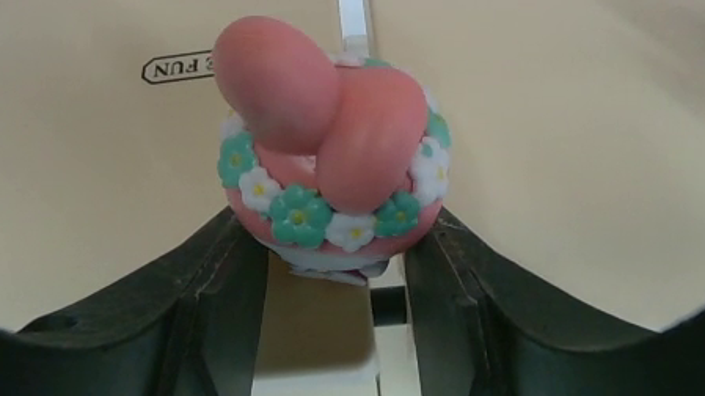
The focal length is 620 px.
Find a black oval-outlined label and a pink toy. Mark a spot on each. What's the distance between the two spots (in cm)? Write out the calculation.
Black oval-outlined label: pixel (187, 66), depth ~ 18.4 cm
Pink toy: pixel (333, 164), depth ~ 10.0 cm
Offset in the image plane ~ 4.9 cm
Depth offset = 18.4 - 10.0 = 8.4 cm
Straight-line distance = sqrt(offset in the image plane**2 + depth offset**2) = sqrt(4.9**2 + 8.4**2) = 9.7 cm
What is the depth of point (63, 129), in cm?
17.6
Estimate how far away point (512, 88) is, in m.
0.173
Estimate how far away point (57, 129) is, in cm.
17.6
